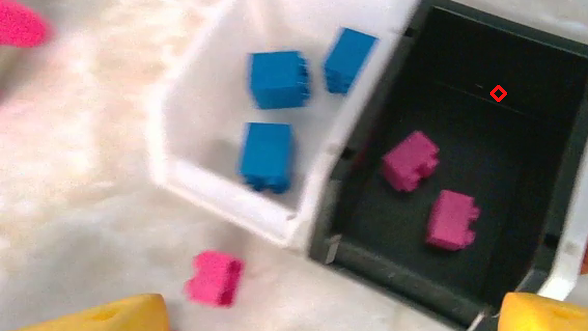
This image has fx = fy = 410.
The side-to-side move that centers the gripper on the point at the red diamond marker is 120 mm right.
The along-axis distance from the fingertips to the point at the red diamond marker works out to 216 mm.
